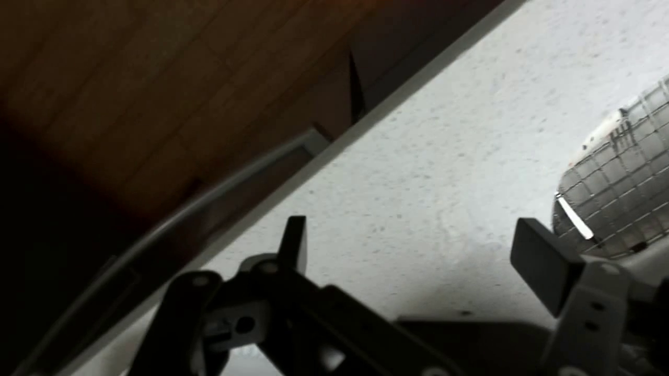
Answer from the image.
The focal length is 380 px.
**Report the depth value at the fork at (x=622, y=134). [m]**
0.507 m

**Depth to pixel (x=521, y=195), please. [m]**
0.287 m

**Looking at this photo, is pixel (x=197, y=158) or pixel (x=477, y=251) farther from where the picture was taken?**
pixel (x=197, y=158)

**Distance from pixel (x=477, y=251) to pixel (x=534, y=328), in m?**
0.229 m

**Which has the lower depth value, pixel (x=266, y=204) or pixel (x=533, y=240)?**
pixel (x=533, y=240)

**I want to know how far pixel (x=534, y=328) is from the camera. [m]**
0.091 m

